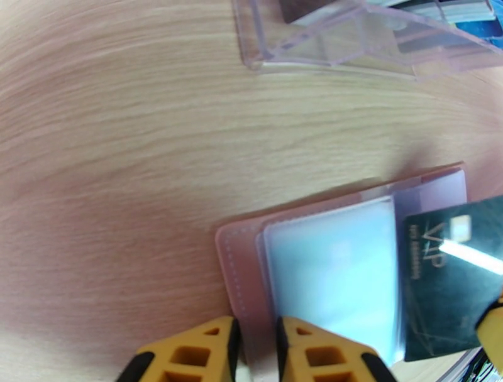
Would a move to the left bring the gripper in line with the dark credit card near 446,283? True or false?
false
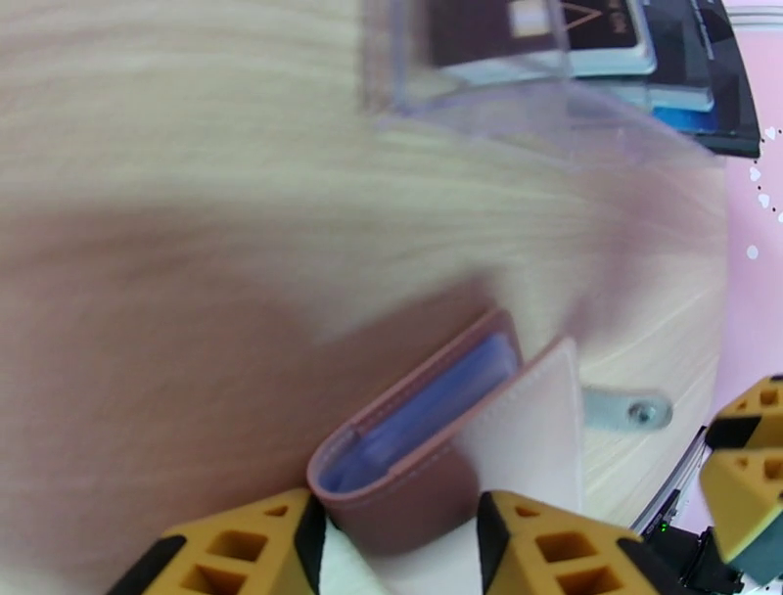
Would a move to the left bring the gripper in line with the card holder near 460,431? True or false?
false
